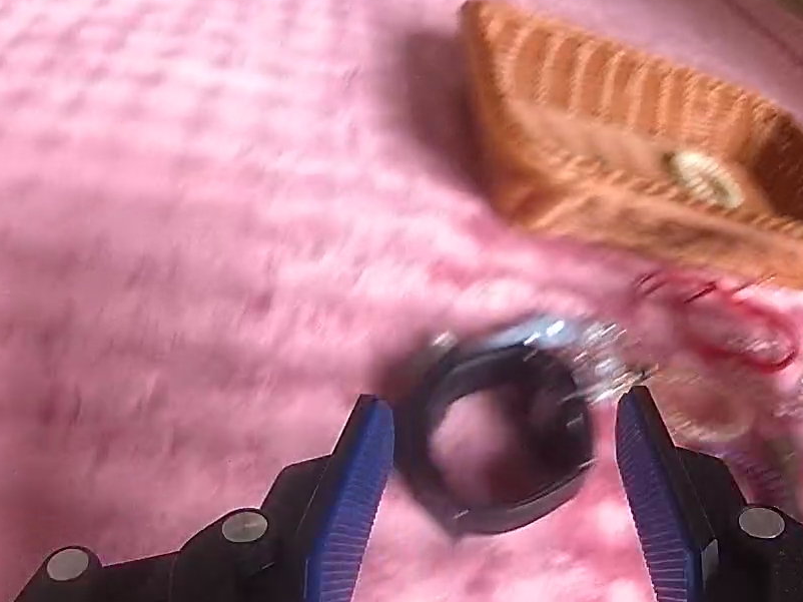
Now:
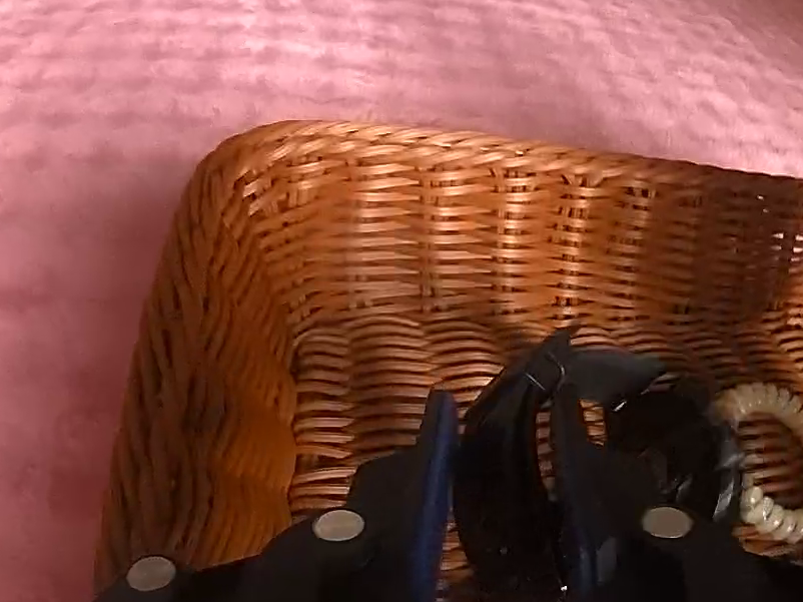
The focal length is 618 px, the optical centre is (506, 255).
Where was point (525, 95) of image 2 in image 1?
hidden
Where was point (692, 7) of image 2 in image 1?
[662, 17]
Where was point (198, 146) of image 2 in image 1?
[392, 23]
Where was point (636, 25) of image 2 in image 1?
[624, 20]
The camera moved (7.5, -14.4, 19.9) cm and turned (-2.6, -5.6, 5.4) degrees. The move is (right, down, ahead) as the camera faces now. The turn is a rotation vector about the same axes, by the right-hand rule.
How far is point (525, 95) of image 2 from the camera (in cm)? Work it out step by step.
In image 1: hidden, so can't triangulate
Estimated depth ≈ 34.0 cm
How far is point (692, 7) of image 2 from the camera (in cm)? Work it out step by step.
In image 1: (662, 17)
Lens distortion: too large to triangulate
Estimated depth ≈ 55.5 cm
